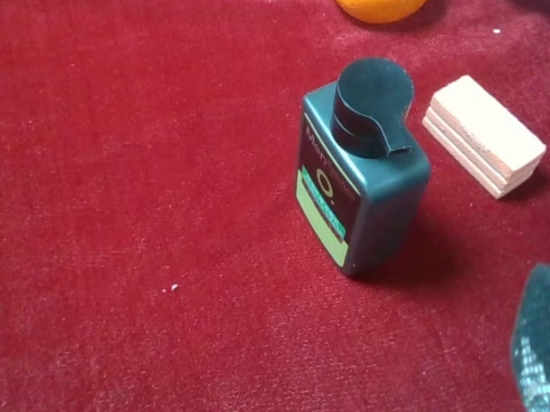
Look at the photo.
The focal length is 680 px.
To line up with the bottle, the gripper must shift right.
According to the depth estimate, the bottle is 0.299 m from the camera.
